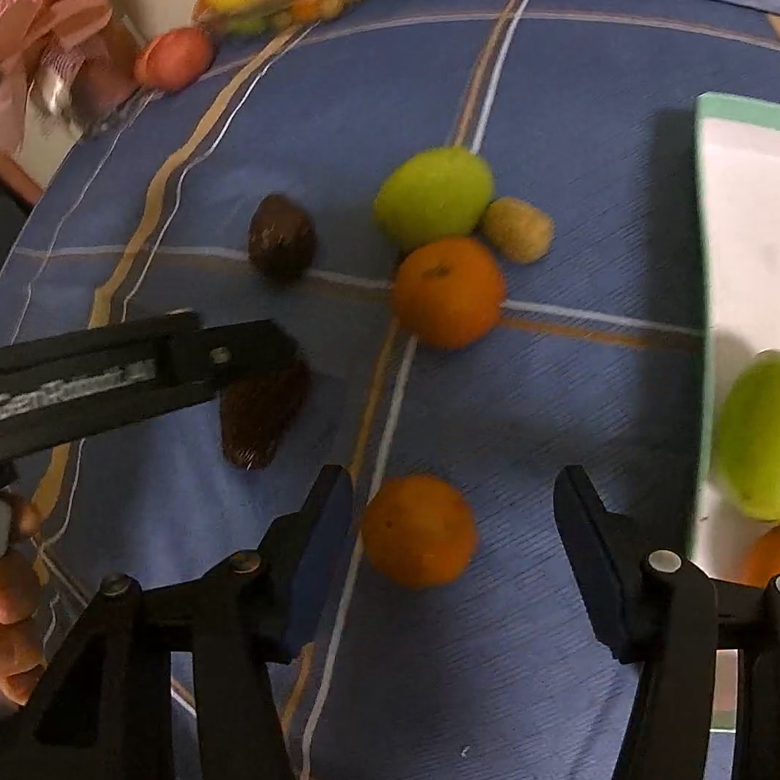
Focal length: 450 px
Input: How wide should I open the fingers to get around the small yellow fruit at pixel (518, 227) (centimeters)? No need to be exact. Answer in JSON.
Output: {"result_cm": 3}
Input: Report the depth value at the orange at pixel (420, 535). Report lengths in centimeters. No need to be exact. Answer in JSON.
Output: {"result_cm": 12}
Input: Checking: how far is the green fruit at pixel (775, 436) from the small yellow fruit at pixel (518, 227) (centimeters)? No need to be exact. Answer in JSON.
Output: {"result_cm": 11}
